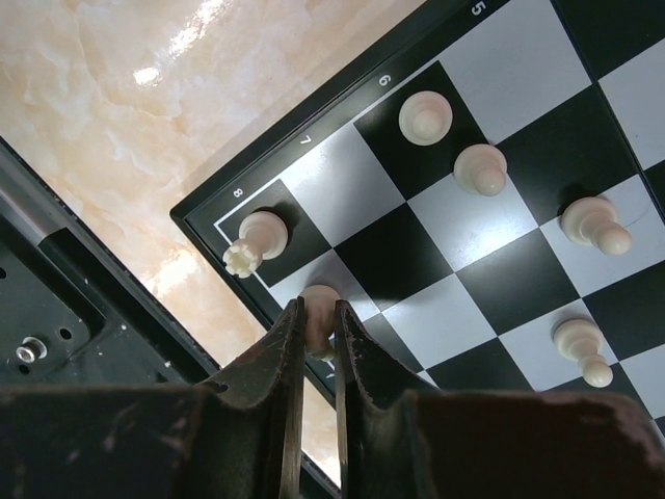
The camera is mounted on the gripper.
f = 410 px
Suppose the image is mirrored across its vertical midline. Is the black-and-white checkered board at (x=460, y=280) then left or right of centre?
a. left
b. right
Answer: a
Moving sideways, through which edge could the pawn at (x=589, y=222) leave the frame only after the longer trip: right or left?
a. left
b. right
Answer: a
If this photo were printed as a transparency, would the black-and-white checkered board at (x=460, y=280) appear on the right or left when viewed face-up?
a. right
b. left
Answer: a
Without any mirroring error, which side of the gripper does the pawn show up on in the camera image, left or right?
a. left
b. right
Answer: b
